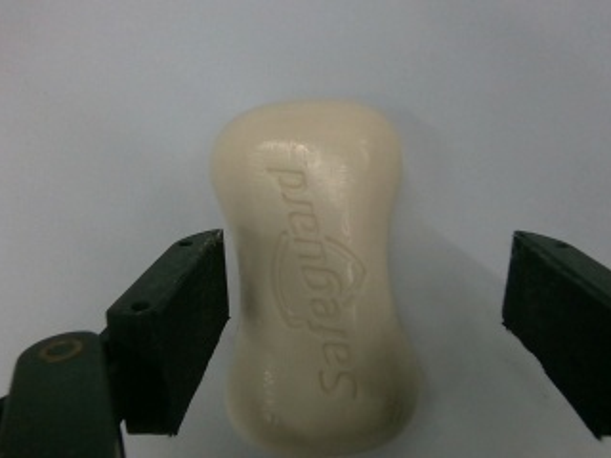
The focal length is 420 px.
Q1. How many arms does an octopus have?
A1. Eight

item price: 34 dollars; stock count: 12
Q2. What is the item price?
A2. 34 dollars

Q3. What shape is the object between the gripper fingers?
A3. Rounded hourglass shape

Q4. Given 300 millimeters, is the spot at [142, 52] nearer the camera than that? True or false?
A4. true

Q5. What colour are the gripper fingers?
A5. Black

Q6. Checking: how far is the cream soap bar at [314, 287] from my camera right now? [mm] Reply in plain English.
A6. The cream soap bar at [314, 287] sits about 99 millimeters away.

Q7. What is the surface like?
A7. It is a plain, smooth, pale grey surface.

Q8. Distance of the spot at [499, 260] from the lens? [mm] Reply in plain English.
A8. The camera is 127 millimeters from the spot at [499, 260].

